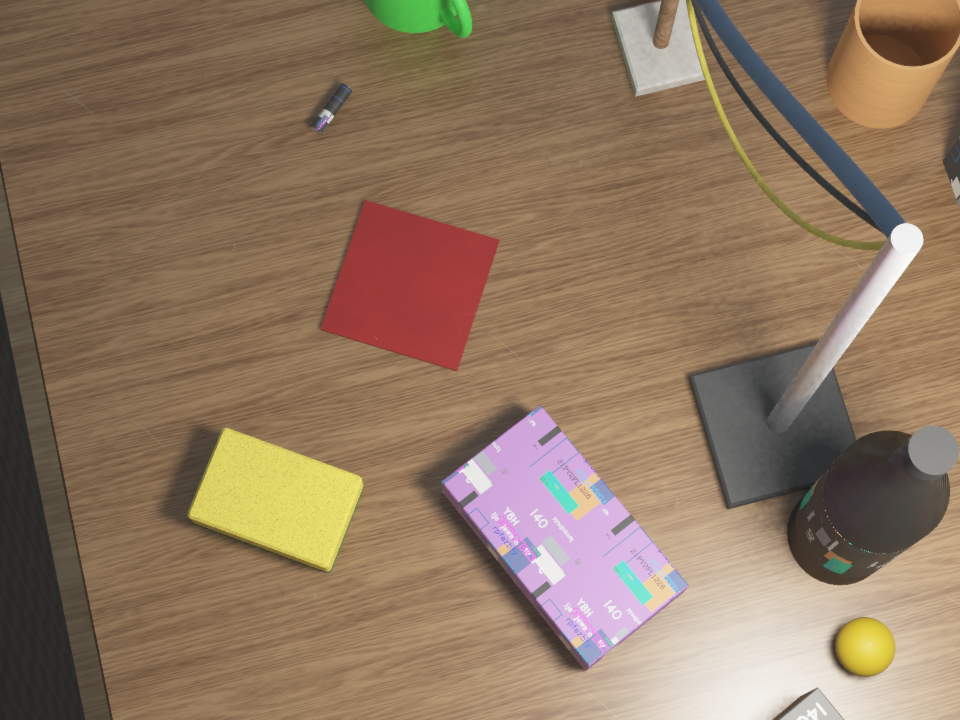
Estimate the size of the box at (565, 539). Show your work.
Physical size: about 17.1 cm
Opposite edges: (489, 444), (637, 629)
Apparent size = sqrt((637 - 489)^2 + (629 - 444)^2) = 237 px
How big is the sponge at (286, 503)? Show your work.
Physical size: about 11.3 cm
Opposite edges: (204, 473), (348, 526)
Apparent size = sqrt((348 - 204)^2 + (526 - 473)^2) = 153 px
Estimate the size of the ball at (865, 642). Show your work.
Physical size: about 4.2 cm
Opposite edges: (865, 617), (865, 676)
Apparent size = 676 - 617 = 59 px
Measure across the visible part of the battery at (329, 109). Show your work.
Physical size: about 4.5 cm
Opposite edges: (314, 131), (347, 86)
Apparent size = sqrt((347 - 314)^2 + (131 - 86)^2) = 56 px
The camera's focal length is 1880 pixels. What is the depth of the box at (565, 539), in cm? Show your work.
Distance from the camera = focal length * physical size / apparent size = 1880 * 17.1 / 237 = 135.6 cm
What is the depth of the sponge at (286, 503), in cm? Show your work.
Distance from the camera = focal length * physical size / apparent size = 1880 * 11.3 / 153 = 138.8 cm
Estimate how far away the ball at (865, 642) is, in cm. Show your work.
Distance from the camera = focal length * physical size / apparent size = 1880 * 4.2 / 59 = 133.8 cm
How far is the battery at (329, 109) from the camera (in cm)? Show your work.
Distance from the camera = focal length * physical size / apparent size = 1880 * 4.5 / 56 = 151.1 cm
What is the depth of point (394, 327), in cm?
143.9
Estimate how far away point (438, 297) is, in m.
1.45
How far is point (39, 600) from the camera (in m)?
1.96
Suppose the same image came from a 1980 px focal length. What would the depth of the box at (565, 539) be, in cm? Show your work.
Distance from the camera = focal length * physical size / apparent size = 1980 * 17.1 / 237 = 142.9 cm
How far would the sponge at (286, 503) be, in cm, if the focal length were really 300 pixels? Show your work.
Distance from the camera = focal length * physical size / apparent size = 300 * 11.3 / 153 = 22.2 cm
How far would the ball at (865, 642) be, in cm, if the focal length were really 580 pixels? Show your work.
Distance from the camera = focal length * physical size / apparent size = 580 * 4.2 / 59 = 41.3 cm
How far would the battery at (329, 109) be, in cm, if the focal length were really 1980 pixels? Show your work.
Distance from the camera = focal length * physical size / apparent size = 1980 * 4.5 / 56 = 159.1 cm
